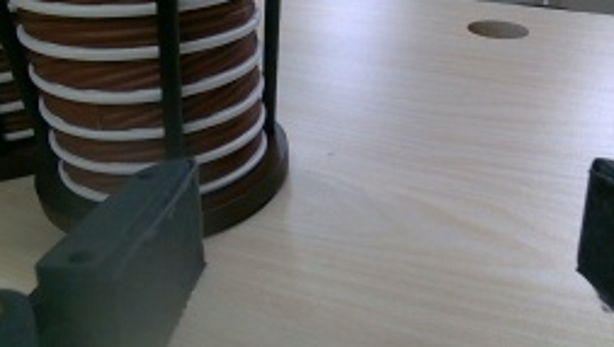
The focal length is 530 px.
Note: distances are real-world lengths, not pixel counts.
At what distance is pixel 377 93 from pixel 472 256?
0.490 feet

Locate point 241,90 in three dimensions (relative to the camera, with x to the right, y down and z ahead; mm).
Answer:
(-25, -32, 204)

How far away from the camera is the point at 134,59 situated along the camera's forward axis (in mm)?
175

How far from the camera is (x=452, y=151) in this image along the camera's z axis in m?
0.258

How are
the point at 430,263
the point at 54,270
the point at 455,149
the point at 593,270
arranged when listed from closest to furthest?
the point at 54,270 → the point at 593,270 → the point at 430,263 → the point at 455,149

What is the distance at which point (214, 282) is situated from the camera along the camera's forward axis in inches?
7.44

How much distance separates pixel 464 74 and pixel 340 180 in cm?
15.1

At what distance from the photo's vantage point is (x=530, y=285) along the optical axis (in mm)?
181

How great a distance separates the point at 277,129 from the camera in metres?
0.256

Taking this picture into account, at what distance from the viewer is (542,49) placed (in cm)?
37.4

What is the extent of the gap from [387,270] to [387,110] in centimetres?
13.0

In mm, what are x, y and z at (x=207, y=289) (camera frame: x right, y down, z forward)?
(-34, 40, 186)

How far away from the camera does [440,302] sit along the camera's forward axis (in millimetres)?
176

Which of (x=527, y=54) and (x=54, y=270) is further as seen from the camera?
(x=527, y=54)

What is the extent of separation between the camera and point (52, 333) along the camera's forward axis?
0.070 m

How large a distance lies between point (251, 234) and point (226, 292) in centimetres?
3.1

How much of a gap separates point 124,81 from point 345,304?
105 mm

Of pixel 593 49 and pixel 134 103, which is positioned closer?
pixel 134 103

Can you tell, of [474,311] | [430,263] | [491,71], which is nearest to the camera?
[474,311]

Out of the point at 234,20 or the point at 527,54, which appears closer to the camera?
the point at 234,20

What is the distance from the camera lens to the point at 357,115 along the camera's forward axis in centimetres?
29.5

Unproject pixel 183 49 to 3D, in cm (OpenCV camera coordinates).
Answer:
(-4.1, -4.1, 17.7)

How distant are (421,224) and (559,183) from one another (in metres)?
0.073
